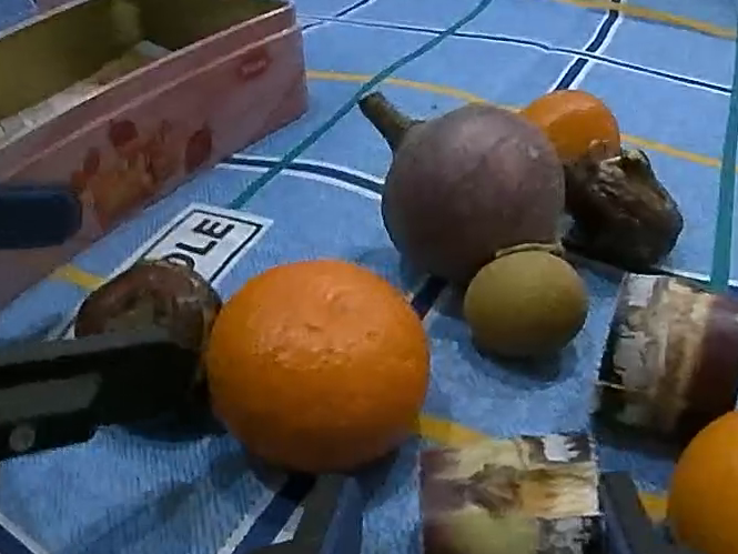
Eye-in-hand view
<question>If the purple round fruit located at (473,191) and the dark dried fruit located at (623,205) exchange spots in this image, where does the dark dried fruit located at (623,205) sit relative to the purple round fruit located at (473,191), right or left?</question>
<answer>left</answer>
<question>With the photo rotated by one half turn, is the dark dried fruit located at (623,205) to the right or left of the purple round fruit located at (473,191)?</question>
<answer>left</answer>
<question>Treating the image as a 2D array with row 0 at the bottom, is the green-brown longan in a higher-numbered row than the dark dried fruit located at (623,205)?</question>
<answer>no</answer>
